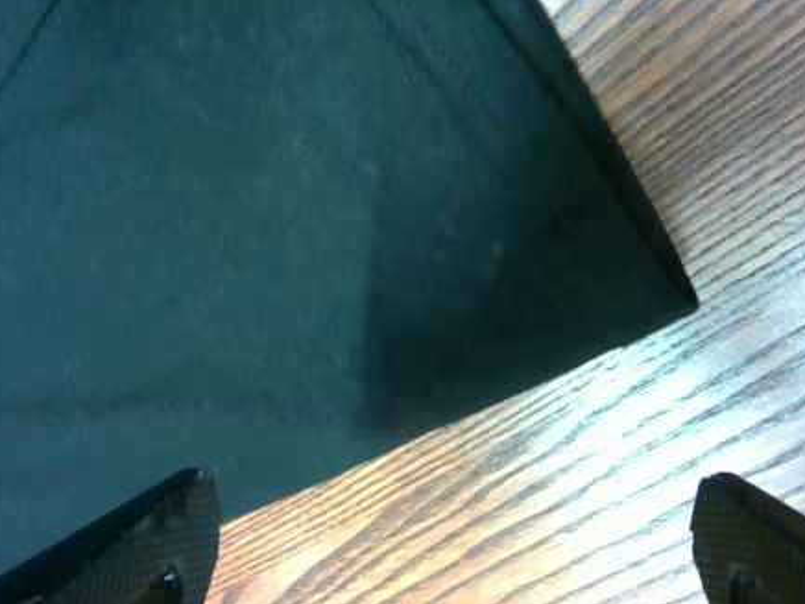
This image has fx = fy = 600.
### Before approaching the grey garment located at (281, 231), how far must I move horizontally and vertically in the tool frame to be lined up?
0.044 metres to the left, 0.020 metres up.

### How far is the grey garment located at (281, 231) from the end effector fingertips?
About 0.086 metres.

